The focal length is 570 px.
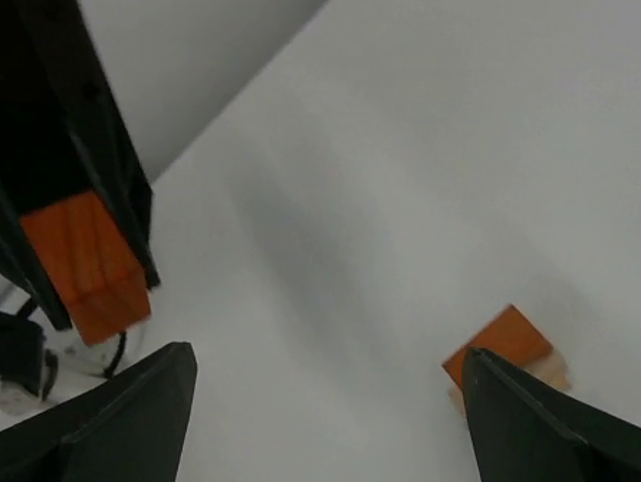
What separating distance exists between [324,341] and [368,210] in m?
0.13

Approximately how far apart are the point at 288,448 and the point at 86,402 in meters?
0.41

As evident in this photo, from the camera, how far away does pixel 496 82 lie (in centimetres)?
52.3

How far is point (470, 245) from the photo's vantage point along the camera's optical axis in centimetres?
46.6

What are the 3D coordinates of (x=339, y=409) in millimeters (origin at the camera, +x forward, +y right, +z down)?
(471, 16, 143)

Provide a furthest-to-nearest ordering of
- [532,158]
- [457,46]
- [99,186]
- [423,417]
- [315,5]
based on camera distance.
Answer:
[315,5]
[457,46]
[532,158]
[423,417]
[99,186]

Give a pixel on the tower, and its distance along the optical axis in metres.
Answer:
(506, 343), 0.339 metres

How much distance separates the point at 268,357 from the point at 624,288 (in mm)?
316

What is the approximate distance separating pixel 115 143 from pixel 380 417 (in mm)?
305

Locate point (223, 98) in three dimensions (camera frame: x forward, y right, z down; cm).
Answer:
(88.7, -14.8, -21.7)

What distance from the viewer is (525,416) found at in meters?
0.10

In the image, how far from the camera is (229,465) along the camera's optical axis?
0.51 meters

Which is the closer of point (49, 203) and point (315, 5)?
point (49, 203)

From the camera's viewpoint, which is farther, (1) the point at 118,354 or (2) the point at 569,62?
(1) the point at 118,354

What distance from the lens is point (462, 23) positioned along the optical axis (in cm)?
58.2

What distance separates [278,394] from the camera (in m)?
0.52

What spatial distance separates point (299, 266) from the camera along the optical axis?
0.57 m

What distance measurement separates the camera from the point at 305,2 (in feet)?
2.79
